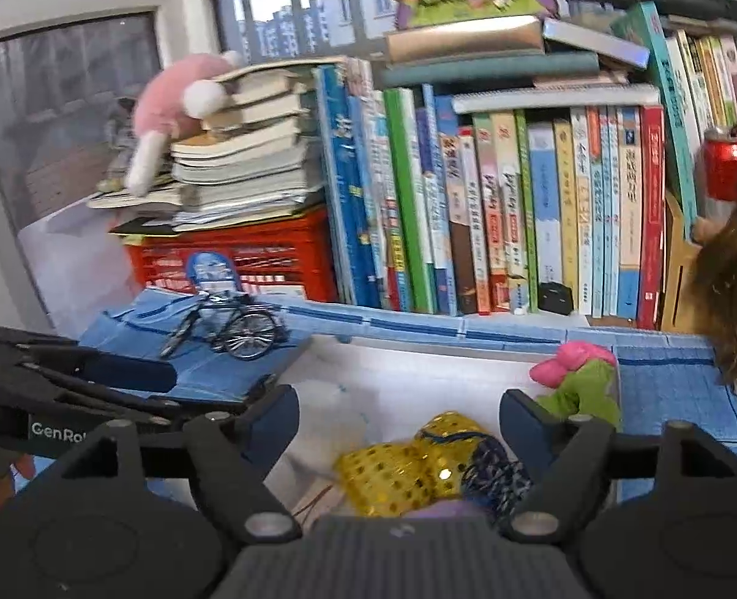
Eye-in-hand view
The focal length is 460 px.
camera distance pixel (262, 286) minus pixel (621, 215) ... 16.6 cm.
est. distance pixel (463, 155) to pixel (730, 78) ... 29.9 cm.
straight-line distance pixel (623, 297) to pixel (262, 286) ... 42.8 cm.
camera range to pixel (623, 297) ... 43.9 cm.
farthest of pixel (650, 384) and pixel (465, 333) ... Pixel (465, 333).
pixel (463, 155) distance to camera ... 43.4 cm.
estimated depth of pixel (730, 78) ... 30.2 cm.
